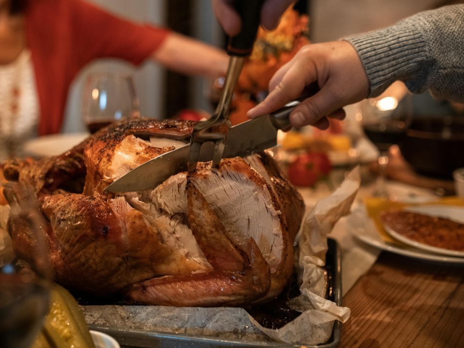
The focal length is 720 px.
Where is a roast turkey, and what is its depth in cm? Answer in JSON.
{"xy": [162, 222], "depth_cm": 85.6}
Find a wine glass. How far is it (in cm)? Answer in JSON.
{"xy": [386, 125], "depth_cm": 130.3}
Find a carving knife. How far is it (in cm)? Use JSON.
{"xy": [233, 147], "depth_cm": 86.5}
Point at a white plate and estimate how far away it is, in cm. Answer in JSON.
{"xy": [376, 240], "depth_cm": 106.4}
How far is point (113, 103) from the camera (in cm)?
129.4
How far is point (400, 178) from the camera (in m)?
1.447
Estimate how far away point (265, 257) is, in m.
0.845
